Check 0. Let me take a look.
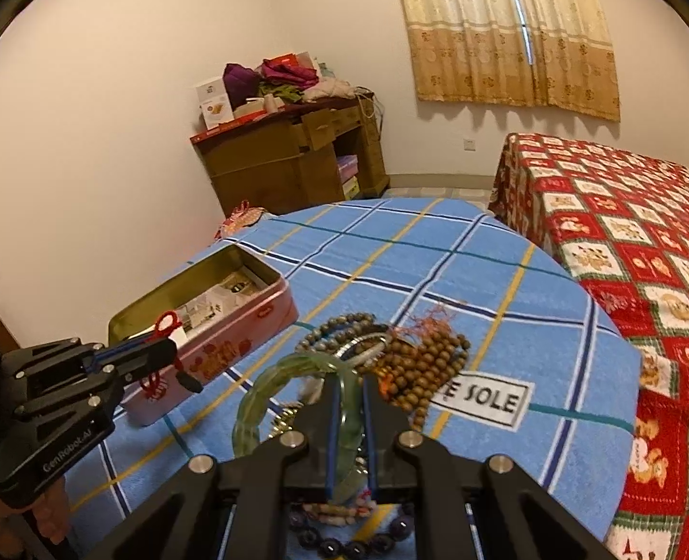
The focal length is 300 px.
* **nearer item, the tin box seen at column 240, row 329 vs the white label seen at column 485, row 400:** the white label
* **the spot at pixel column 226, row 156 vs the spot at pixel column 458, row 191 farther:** the spot at pixel column 458, row 191
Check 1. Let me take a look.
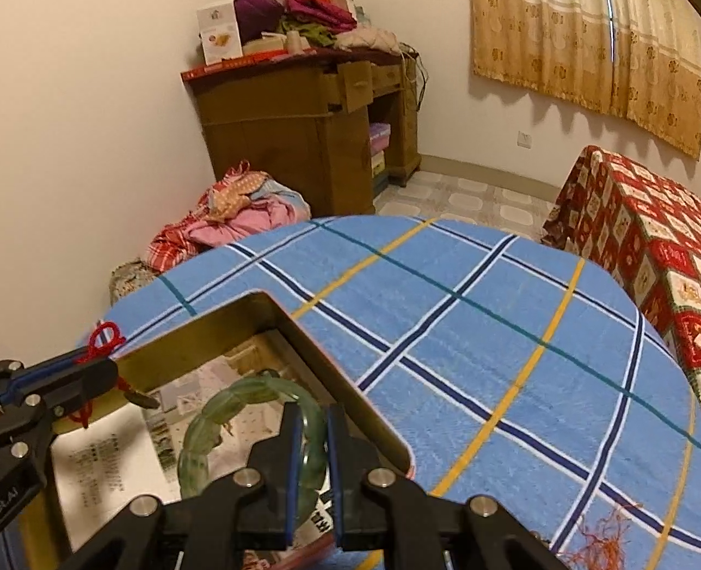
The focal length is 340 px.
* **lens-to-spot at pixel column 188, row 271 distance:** 11.6 inches
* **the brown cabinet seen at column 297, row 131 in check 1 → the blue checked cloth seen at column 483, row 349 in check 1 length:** 40.7 inches
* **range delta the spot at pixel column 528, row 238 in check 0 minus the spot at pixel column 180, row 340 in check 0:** 13.0 inches
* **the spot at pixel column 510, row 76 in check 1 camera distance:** 56.6 inches
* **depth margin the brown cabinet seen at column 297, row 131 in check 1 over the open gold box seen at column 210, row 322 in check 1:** 33.2 inches
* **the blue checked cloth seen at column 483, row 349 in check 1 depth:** 8.5 inches
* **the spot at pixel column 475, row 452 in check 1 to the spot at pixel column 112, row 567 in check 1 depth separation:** 4.9 inches
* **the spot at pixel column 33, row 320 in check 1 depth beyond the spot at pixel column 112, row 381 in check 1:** 22.4 inches
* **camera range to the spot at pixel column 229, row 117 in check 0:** 47.4 inches
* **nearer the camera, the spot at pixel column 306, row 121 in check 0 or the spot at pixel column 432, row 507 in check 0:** the spot at pixel column 432, row 507 in check 0
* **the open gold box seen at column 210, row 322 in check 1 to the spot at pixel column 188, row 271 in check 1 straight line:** 4.8 inches
